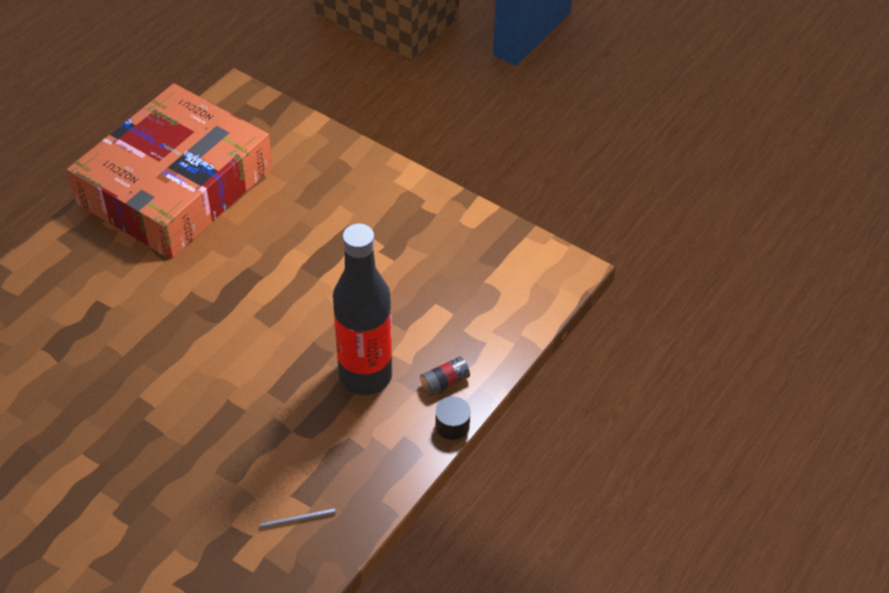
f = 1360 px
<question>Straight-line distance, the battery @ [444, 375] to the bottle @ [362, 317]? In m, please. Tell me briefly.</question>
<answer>Best guess: 0.14 m.</answer>
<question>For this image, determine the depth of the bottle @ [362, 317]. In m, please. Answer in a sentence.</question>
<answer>The bottle @ [362, 317] sits about 1.39 m away.</answer>
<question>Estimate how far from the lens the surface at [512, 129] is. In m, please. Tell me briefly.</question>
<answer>About 3.05 m.</answer>
